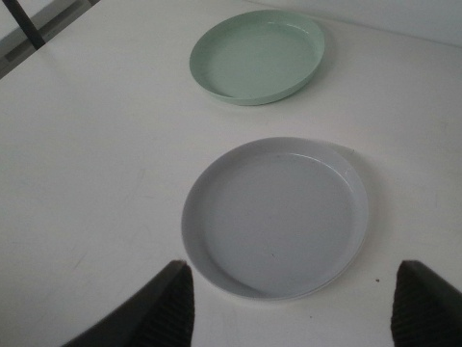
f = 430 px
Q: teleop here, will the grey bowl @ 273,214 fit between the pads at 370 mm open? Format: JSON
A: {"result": true}
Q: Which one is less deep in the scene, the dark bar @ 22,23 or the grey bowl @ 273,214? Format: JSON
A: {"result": "grey bowl"}
